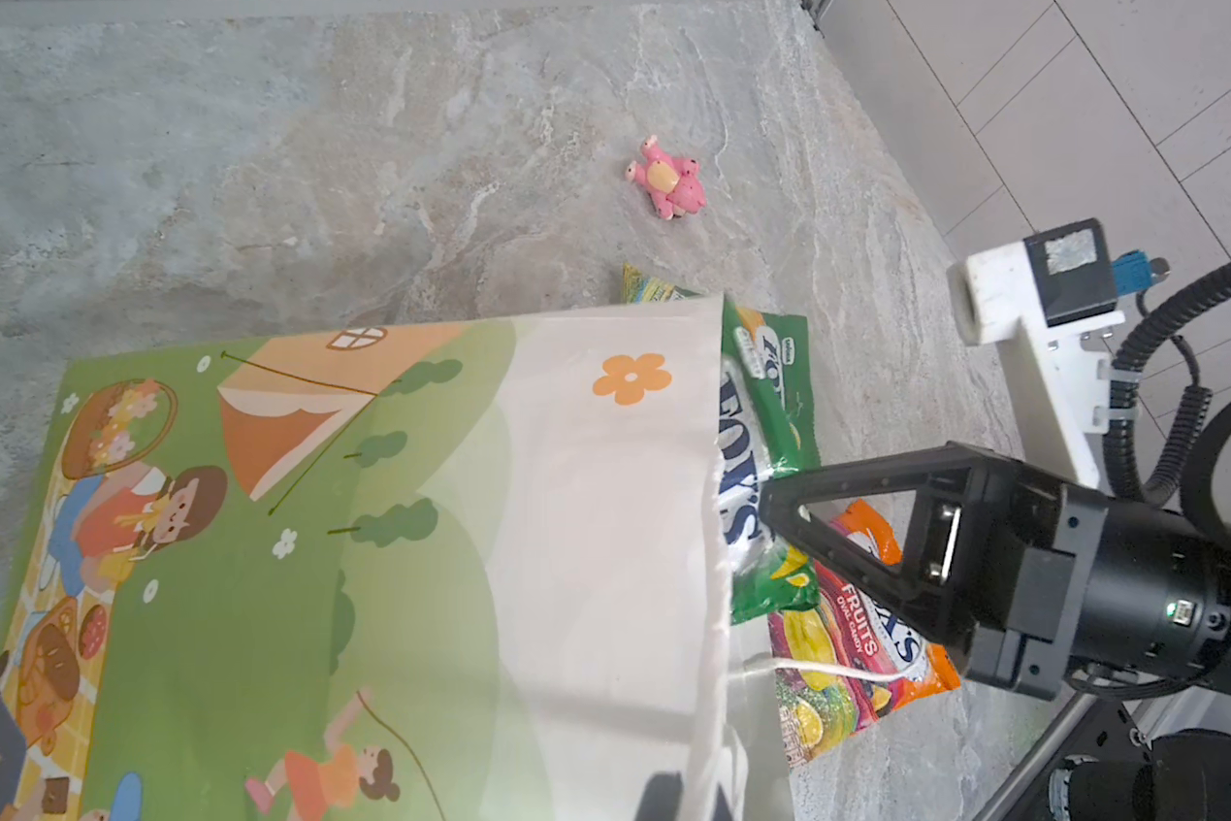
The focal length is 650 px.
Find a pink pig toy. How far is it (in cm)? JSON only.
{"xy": [668, 179], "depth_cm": 52.6}
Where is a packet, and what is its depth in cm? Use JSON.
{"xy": [843, 631], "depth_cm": 42.1}
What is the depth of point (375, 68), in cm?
47.0
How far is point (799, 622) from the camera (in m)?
0.413
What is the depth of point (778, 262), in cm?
57.1
